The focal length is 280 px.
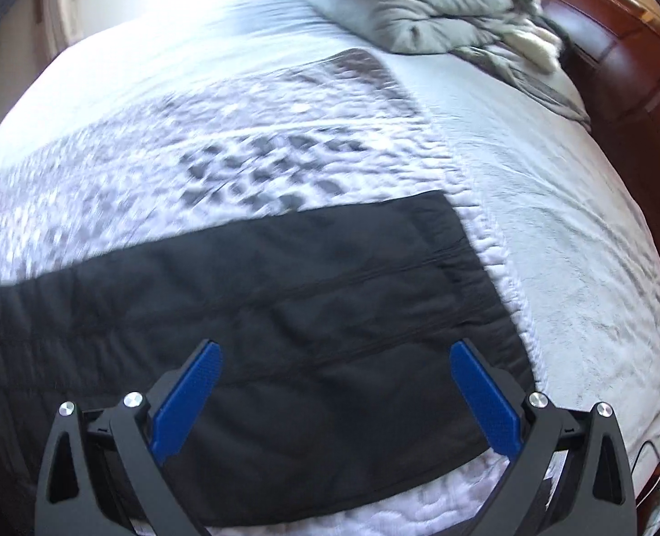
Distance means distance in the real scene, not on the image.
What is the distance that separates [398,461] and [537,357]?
0.144 meters

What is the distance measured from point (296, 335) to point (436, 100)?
362 millimetres

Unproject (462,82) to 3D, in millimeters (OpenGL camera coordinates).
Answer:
(230, 325, -366)

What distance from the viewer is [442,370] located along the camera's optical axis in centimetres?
15.3

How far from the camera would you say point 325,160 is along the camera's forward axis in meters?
0.245

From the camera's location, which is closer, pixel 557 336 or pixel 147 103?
pixel 557 336

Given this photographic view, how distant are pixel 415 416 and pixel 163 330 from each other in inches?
6.34

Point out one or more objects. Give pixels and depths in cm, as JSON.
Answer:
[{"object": "pants", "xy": [289, 294], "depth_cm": 16.9}]

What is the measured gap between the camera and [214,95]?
296mm

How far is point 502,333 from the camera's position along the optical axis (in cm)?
16.3

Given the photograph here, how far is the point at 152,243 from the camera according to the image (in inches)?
7.14

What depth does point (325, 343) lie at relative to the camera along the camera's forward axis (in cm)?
15.7

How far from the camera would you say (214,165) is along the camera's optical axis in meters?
0.236

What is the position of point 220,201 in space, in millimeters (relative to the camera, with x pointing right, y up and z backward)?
(-92, 56, -217)

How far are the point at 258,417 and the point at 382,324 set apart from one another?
0.091m

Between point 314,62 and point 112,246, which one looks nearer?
point 112,246

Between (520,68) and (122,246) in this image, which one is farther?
(520,68)

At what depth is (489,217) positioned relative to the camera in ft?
0.764
